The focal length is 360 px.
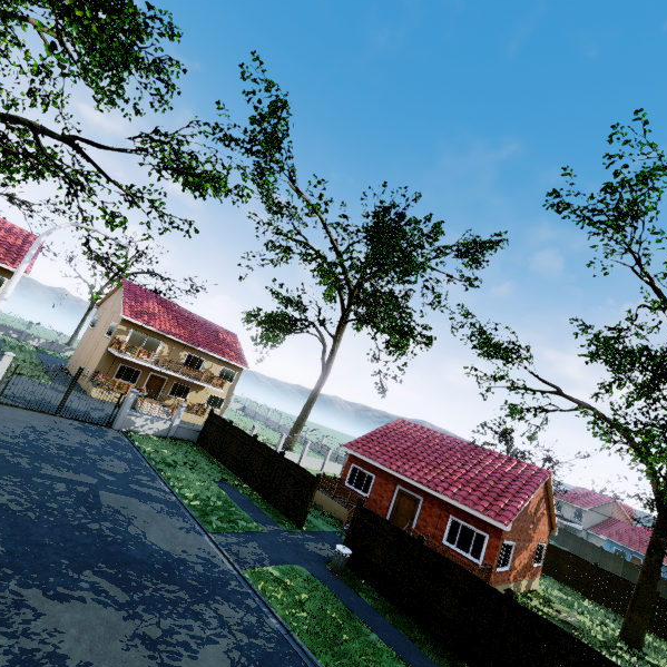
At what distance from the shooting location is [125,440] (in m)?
19.9

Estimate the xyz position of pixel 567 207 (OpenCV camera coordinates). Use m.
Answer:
(13.40, -7.20, 20.74)

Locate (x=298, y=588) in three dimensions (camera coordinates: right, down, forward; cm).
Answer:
(-114, 832, 1165)

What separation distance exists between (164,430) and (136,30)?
20.8 metres

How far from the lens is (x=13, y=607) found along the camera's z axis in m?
6.85

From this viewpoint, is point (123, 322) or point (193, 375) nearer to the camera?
point (123, 322)

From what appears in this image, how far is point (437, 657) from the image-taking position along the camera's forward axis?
10.8m

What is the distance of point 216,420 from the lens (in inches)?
967

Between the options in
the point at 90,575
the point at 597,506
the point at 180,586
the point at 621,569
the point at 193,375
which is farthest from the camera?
the point at 597,506

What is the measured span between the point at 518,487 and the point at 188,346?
28834 mm

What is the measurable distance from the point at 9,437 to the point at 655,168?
30.2m

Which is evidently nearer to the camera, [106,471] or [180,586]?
[180,586]

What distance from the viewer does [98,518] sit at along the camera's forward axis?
11.1m

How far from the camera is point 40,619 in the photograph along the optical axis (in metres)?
6.83

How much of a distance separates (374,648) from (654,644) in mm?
22317

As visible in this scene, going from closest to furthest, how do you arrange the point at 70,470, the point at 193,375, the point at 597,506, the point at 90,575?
1. the point at 90,575
2. the point at 70,470
3. the point at 193,375
4. the point at 597,506

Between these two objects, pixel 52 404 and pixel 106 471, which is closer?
pixel 106 471

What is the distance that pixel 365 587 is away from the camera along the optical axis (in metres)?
13.6

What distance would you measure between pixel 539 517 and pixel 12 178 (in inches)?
1331

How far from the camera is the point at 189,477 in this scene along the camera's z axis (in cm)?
1782

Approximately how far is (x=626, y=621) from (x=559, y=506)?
54734 mm

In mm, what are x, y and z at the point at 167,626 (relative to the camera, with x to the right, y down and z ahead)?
(-3737, 6589, 7964)

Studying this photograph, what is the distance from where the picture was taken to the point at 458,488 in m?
19.3
